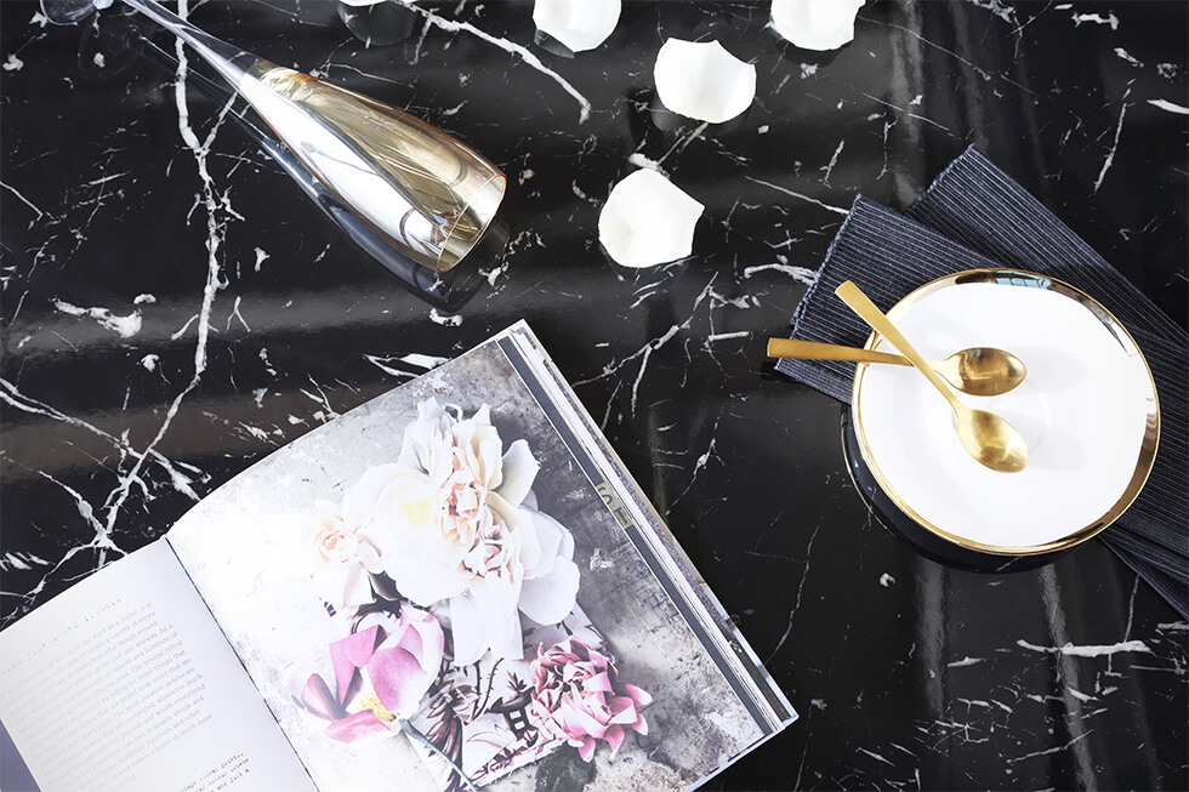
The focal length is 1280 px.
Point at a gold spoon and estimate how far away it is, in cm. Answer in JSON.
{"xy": [953, 368], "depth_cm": 63.5}
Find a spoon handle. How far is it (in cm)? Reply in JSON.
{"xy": [829, 352], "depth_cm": 63.5}
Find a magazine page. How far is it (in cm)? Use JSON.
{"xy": [465, 600], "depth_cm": 64.3}
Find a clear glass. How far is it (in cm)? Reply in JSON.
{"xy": [382, 164], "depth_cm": 65.2}
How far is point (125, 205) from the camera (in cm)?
70.0
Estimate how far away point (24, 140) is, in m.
0.706
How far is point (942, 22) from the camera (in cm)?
70.5
